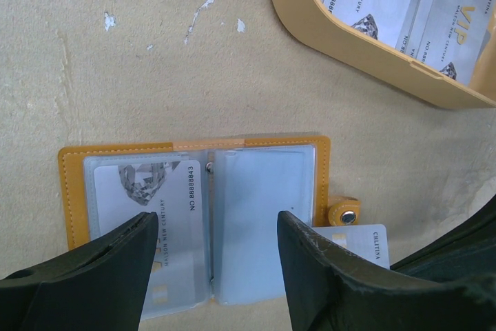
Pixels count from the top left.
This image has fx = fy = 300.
Suppose a camera move to centre the tan tray at (488,79) is too large. Which side of centre will the tan tray at (488,79) end up on, left or right?
=> left
If you faced the camera, which of your ears, left or right, would be nearer to the tan tray at (488,79)?
=> left
